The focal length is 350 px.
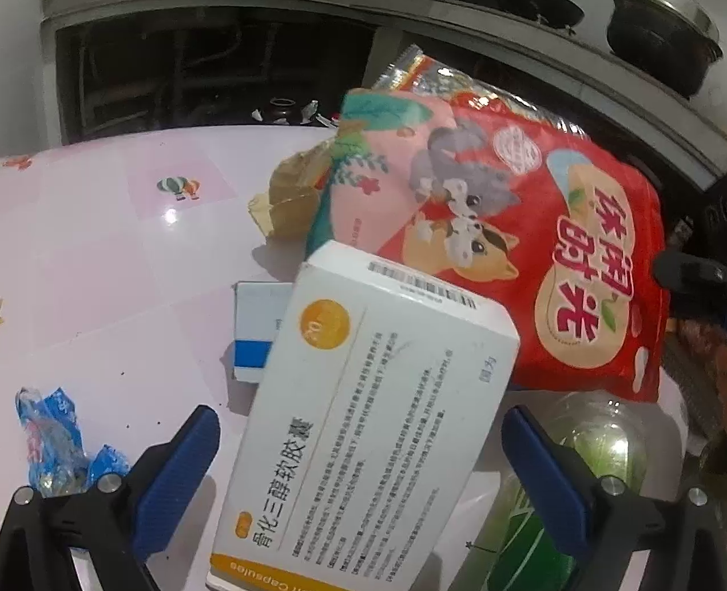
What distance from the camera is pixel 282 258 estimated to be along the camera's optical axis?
0.707ft

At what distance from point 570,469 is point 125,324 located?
0.20 metres

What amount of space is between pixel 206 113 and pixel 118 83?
419mm

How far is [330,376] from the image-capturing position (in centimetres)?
8.7

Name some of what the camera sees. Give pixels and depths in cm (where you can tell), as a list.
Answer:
- crushed blue wrapper (51, 433)
- green plastic bottle (528, 576)
- big red snack bag (545, 250): 12.7 cm
- pink table (71, 250): 17.4 cm

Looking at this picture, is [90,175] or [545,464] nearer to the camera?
[545,464]

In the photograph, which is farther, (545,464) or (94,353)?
(94,353)

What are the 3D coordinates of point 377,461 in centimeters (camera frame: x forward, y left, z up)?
(8.5, -0.4, -4.3)

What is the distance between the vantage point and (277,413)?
0.280 feet

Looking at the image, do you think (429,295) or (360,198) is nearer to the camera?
(429,295)

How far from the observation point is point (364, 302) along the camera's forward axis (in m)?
0.09

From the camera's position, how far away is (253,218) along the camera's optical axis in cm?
23.9

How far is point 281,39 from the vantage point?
3.518 feet

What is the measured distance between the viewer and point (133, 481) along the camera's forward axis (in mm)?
60

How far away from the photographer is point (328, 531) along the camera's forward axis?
3.22 inches

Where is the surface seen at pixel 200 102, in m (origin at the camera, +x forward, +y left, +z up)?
(1.110, 0.625, 0.762)

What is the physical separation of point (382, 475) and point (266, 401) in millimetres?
36

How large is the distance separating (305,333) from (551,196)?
116mm
